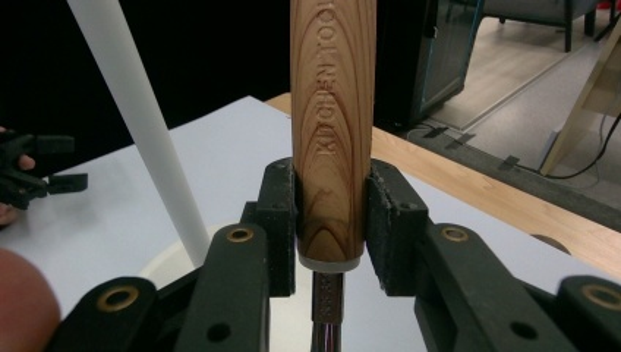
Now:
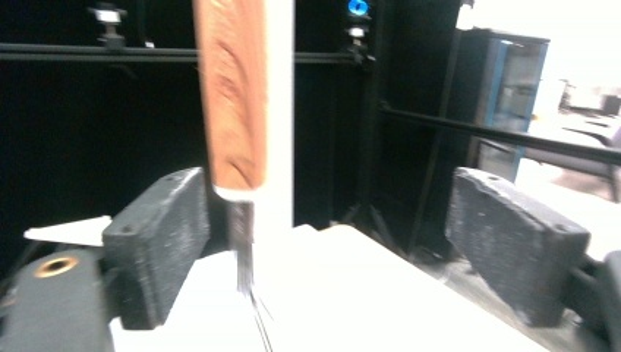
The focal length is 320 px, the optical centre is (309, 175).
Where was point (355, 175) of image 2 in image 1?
hidden
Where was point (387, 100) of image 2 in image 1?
out of view
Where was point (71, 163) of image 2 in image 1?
out of view
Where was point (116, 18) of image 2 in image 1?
out of view
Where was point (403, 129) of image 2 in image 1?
out of view
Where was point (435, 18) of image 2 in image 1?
out of view
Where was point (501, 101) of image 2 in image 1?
out of view
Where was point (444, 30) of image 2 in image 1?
out of view
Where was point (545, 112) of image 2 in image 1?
out of view
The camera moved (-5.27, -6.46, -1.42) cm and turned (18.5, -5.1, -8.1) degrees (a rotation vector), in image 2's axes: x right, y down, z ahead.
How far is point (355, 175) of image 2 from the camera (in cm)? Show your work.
Match in image 1: hidden, so can't triangulate
Depth by eye ≈ 161.7 cm
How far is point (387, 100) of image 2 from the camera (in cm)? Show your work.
Match in image 1: out of view, so can't triangulate
Depth by eye ≈ 144.7 cm
